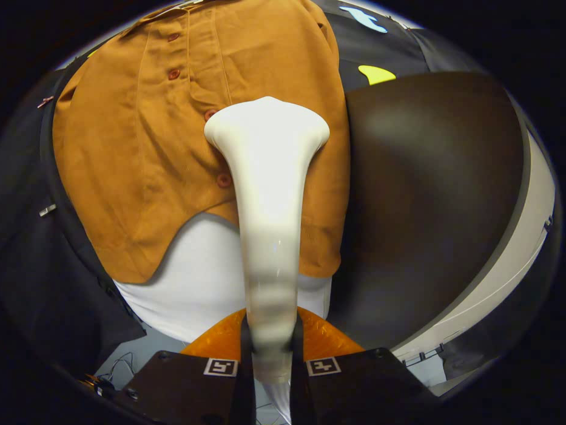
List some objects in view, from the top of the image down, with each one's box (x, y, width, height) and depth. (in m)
white shirt: [115, 213, 216, 130], 0.220 m
yellow plastic piece: [181, 307, 183, 54], 0.092 m

